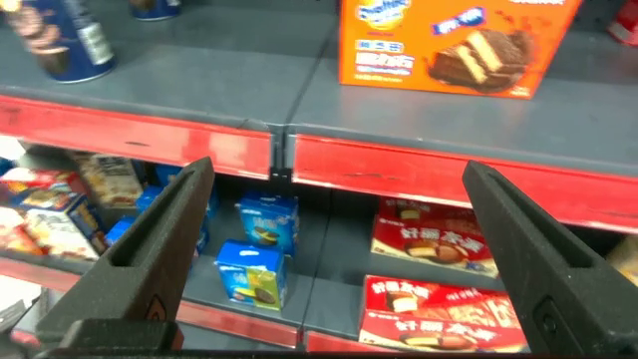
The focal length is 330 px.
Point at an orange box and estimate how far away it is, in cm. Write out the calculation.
Pixel: (460, 46)
Edges: (341, 49), (555, 49)
Size in the image = 555 - 341 = 214 px
Physical size ≈ 19.1 cm
Depth = focal length · physical size / size in the image = 330 · 19.1 / 214 = 29.5 cm
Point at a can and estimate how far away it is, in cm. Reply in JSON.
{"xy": [56, 26], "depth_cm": 29.4}
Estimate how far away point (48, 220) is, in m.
0.56
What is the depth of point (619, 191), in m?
0.24
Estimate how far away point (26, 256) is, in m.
0.66
